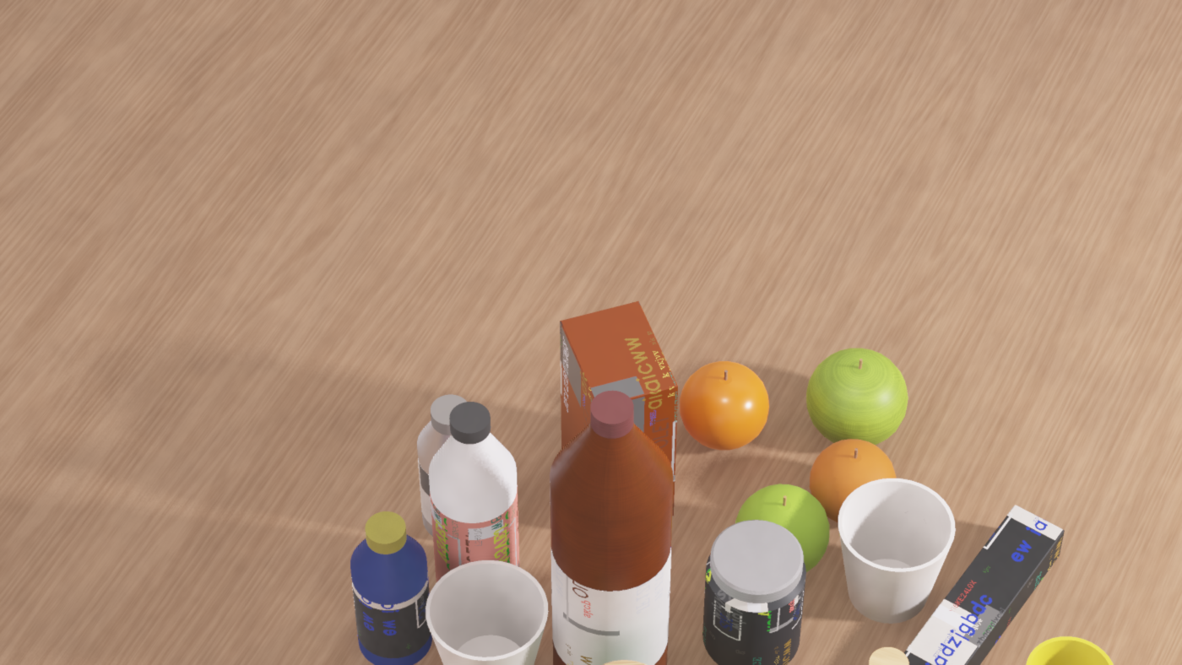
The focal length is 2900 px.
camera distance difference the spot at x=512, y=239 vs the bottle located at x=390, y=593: 0.4 meters.
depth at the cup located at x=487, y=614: 2.2 meters.
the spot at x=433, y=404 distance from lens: 2.2 meters.
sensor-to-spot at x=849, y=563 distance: 2.2 meters.
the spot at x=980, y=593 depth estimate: 2.2 meters.
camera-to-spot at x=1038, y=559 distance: 2.3 meters.
